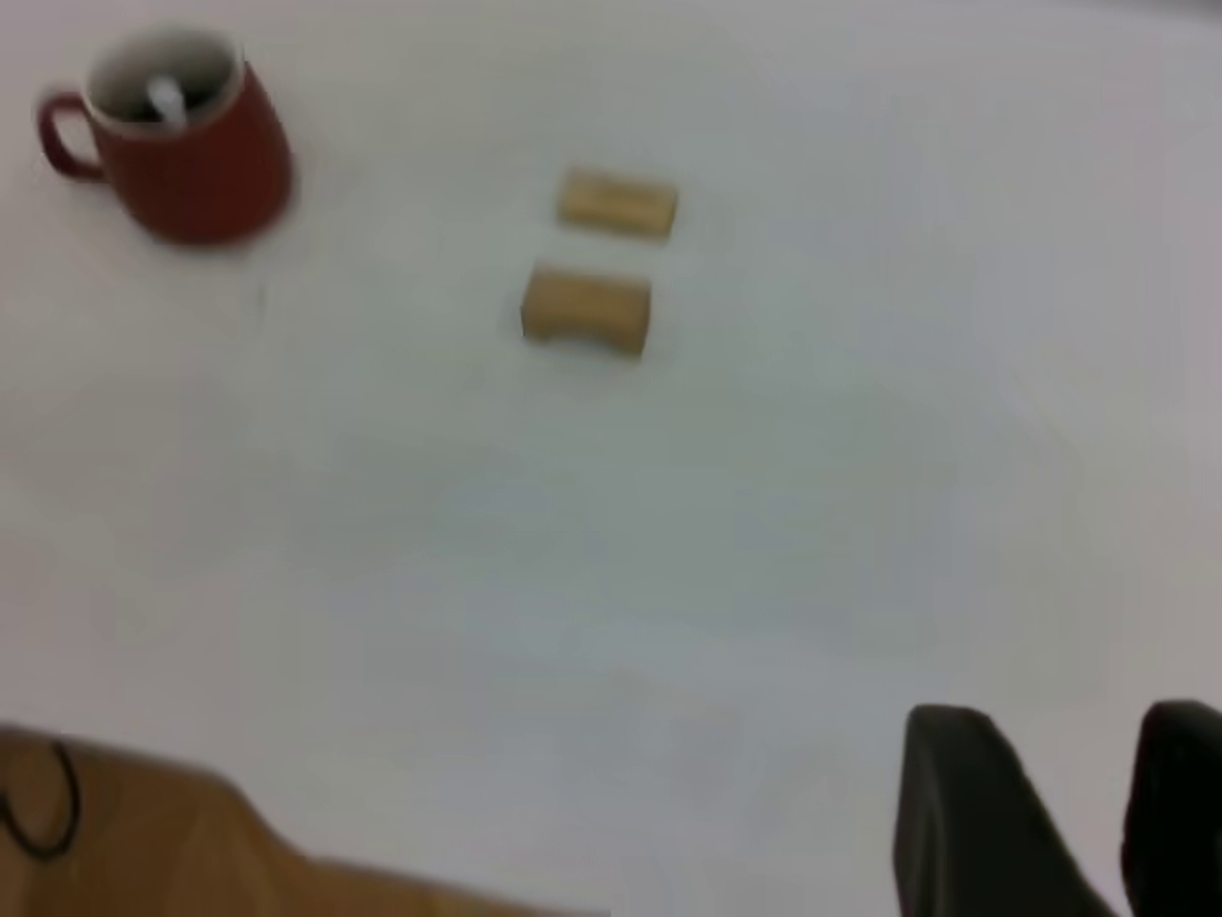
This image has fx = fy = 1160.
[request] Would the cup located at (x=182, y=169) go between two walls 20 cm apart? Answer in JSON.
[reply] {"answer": true}
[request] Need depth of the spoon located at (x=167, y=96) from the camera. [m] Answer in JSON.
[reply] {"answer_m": 0.598}
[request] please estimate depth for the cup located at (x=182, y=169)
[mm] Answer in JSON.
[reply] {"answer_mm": 577}
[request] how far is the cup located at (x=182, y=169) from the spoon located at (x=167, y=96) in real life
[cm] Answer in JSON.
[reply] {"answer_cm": 4.9}
